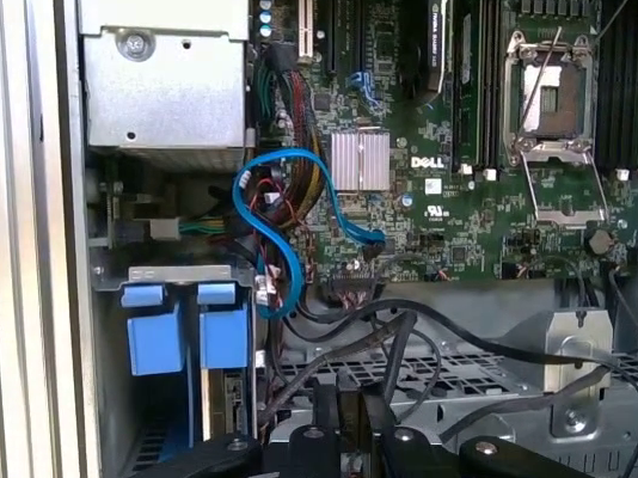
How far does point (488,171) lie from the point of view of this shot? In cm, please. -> 36
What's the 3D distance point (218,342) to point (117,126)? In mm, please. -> 100
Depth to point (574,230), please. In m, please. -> 0.40
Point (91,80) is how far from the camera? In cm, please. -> 19
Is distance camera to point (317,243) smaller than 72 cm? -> yep
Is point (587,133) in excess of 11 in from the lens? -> yep
